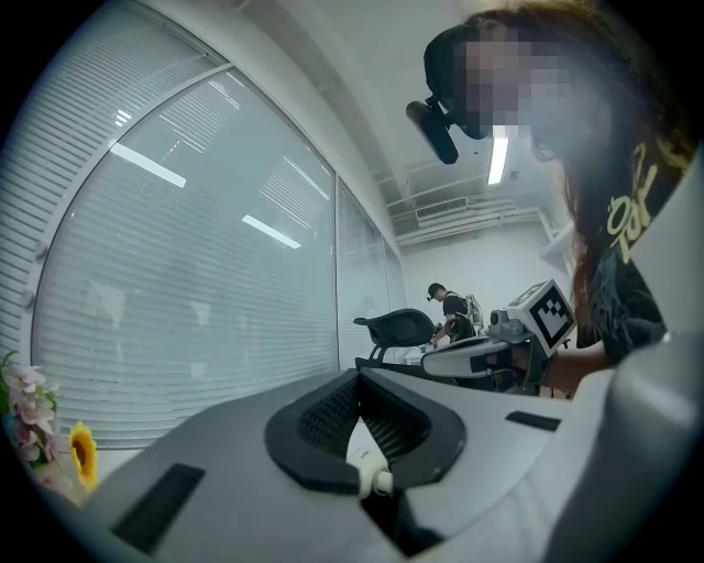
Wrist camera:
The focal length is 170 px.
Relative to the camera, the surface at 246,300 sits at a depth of 0.48 meters.
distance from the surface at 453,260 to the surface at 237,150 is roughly 3.19 meters
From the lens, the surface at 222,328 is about 0.40 meters away.
